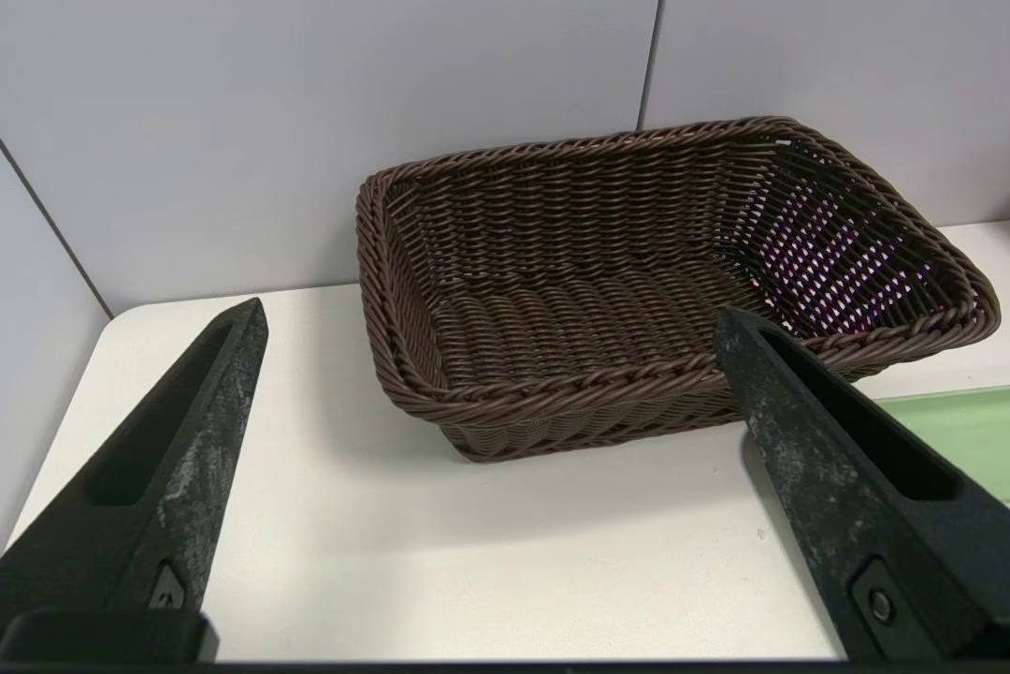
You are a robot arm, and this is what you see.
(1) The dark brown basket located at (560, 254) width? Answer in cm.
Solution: 19.0 cm.
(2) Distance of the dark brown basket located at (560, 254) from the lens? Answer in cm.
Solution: 42.3 cm.
